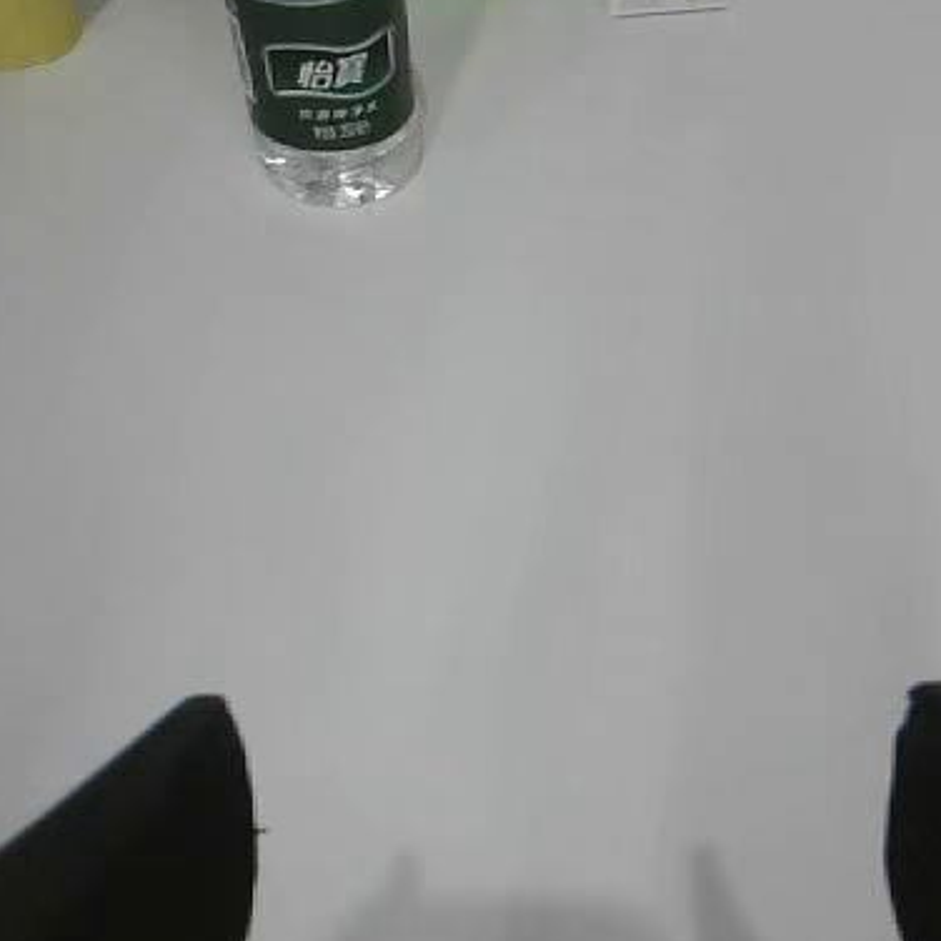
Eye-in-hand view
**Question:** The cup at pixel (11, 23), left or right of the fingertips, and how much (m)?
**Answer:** 0.194 meters left.

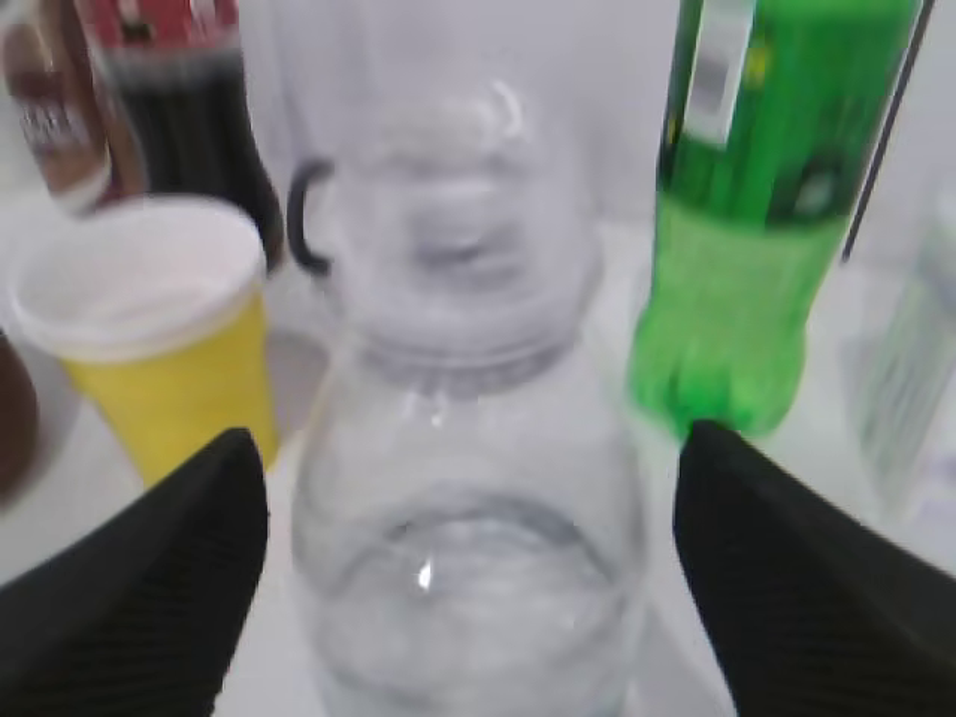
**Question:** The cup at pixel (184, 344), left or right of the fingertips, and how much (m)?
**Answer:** 0.072 meters left.

